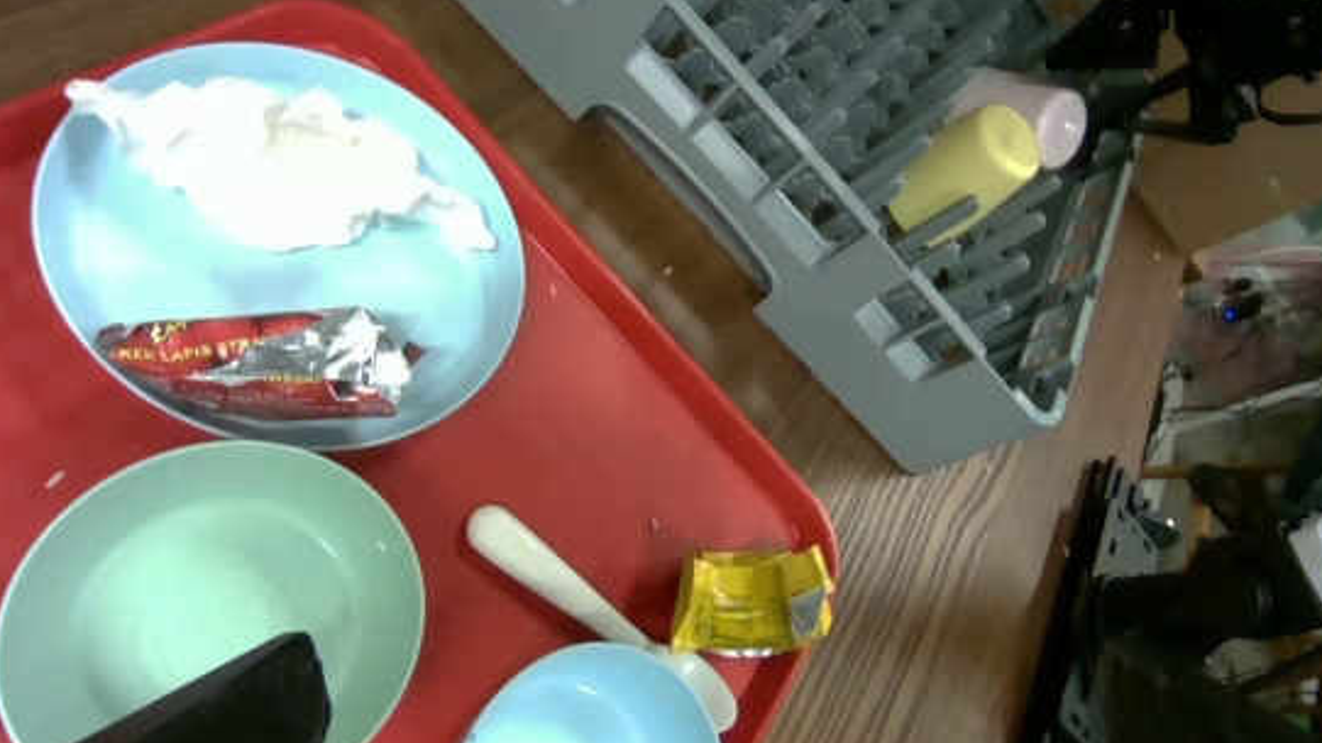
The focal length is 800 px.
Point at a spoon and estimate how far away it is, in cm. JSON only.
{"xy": [573, 600], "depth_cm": 35.9}
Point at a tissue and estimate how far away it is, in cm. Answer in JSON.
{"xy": [287, 160], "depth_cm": 31.6}
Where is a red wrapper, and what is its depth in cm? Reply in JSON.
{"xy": [252, 353], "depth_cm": 27.6}
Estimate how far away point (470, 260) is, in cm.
38.0
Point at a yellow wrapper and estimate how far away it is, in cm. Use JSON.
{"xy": [751, 609], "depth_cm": 38.5}
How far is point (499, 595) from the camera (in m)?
0.351
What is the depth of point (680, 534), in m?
0.413
